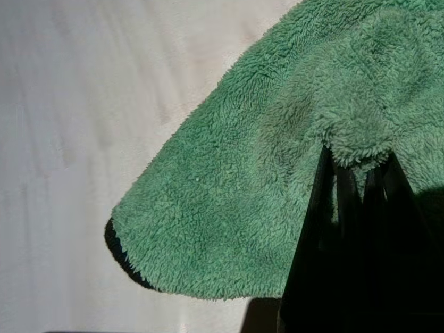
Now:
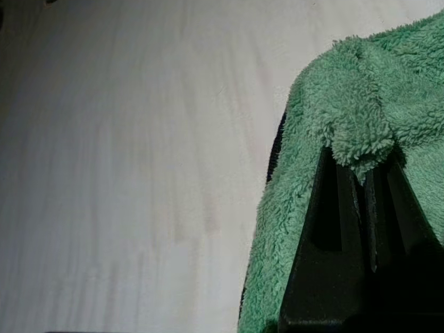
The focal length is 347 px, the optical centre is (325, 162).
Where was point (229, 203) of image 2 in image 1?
[122, 117]
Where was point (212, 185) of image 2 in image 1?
[101, 103]
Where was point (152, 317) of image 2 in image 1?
[48, 243]
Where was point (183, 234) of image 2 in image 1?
[73, 155]
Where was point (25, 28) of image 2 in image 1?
out of view
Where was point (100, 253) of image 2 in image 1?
out of view
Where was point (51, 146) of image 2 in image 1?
out of view
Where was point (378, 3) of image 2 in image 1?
out of view
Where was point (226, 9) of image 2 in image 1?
out of view
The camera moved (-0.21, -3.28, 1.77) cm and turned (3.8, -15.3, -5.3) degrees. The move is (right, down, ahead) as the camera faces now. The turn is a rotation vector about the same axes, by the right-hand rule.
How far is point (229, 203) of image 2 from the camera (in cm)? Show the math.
Same point in image 1: (122, 117)
Lens distortion: small
Corrected for the turn = (122, 117) rotated by (-3.8, 15.3, 5.3) degrees = (236, 131)
Disparity in y = 131 - 203 = -72 px
Pixels from centre = 131 - 162 = -31 px
Depth = (focal length * move down - pixels from centre * move ahead) / disparity = (347 * (-3.28) - (-31) * 1.77) / (-72) = (-1138.16 - (-54.87)) / (-72) = -1083.29 / (-72) = 15.0 cm
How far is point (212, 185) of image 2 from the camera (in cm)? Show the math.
Same point in image 1: (101, 103)
Lens distortion: small
Corrected for the turn = (101, 103) rotated by (-3.8, 15.3, 5.3) degrees = (221, 118)
Disparity in y = 118 - 185 = -67 px
Pixels from centre = 118 - 162 = -44 px
Depth = (focal length * move down - pixels from centre * move ahead) / disparity = (347 * (-3.28) - (-44) * 1.77) / (-67) = (-1138.16 - (-77.88)) / (-67) = -1060.28 / (-67) = 15.8 cm
